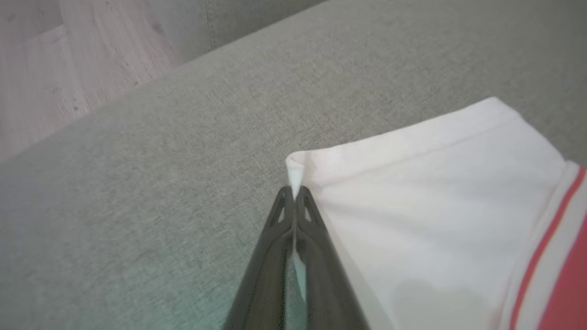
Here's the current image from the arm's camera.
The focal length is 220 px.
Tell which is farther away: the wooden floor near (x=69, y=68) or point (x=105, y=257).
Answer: Probably the wooden floor near (x=69, y=68).
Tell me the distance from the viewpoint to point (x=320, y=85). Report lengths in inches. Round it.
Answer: Maybe 5 inches.
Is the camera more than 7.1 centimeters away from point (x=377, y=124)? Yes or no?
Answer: yes
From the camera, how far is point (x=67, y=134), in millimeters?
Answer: Its depth is about 125 millimeters.
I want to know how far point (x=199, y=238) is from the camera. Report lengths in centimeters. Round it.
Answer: About 10 centimeters from the camera.
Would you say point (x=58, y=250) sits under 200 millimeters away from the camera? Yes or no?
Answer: yes
